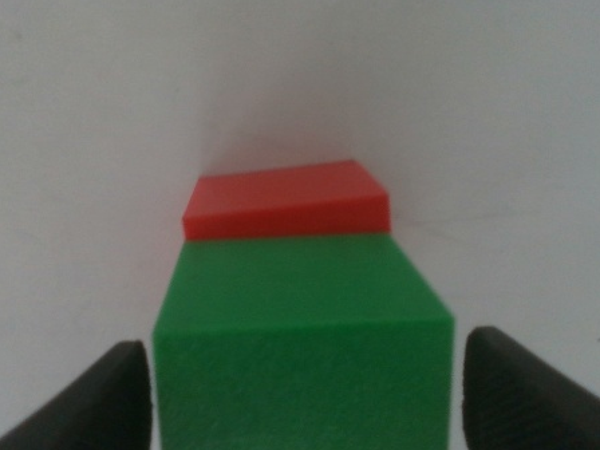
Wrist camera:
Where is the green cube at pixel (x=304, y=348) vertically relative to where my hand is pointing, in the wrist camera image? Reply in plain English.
For the arm to point straight at the green cube at pixel (x=304, y=348), its up/down shift in the gripper's own frame is 0.020m up.
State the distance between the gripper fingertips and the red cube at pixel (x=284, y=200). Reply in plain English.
The separation between the fingertips and the red cube at pixel (x=284, y=200) measures 0.056m.
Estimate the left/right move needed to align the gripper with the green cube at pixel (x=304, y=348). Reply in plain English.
The sideways correction needed to align the end effector with the green cube at pixel (x=304, y=348) is 0.002m left.
